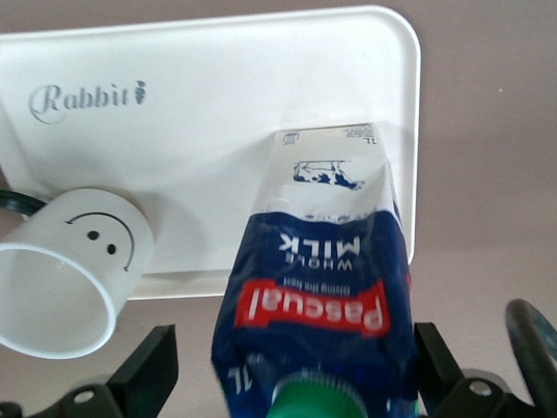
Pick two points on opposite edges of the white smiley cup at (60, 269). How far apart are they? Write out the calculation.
Real size: about 8.1 cm
Edge pixels: (3, 239), (124, 303)
Apparent size = sqrt((124 - 3)^2 + (303 - 239)^2) = 137 px
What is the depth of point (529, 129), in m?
0.29
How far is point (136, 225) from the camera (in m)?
0.31
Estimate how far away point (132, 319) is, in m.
0.38
